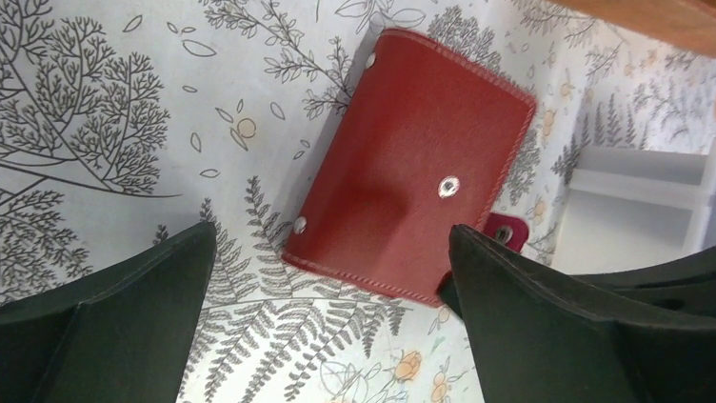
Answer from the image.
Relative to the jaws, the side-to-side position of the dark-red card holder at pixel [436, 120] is 4 cm right.
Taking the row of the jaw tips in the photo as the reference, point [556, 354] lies below it.
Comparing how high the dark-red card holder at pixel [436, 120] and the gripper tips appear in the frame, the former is higher.
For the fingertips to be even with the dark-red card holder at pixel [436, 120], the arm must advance 4 cm.
